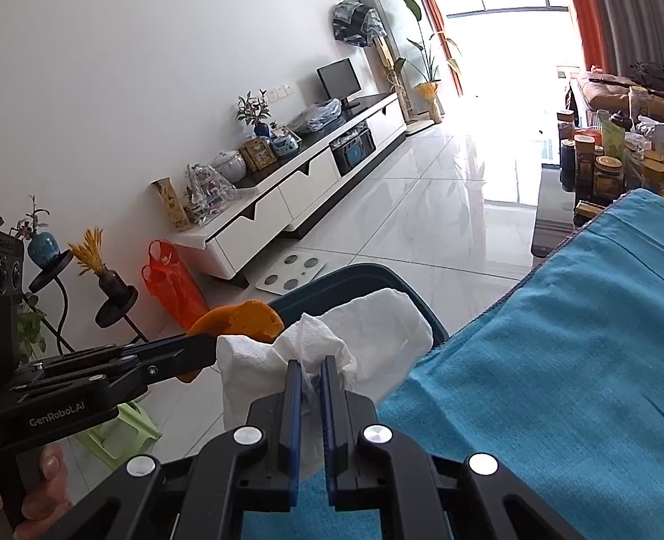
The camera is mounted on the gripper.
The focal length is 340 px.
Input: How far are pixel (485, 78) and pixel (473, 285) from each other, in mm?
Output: 3032
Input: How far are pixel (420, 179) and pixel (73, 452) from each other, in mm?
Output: 2496
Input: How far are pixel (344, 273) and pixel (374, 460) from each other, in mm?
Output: 318
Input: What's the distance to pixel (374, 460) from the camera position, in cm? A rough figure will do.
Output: 7
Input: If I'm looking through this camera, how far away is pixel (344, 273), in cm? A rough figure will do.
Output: 38
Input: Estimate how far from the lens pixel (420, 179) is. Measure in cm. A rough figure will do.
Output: 204
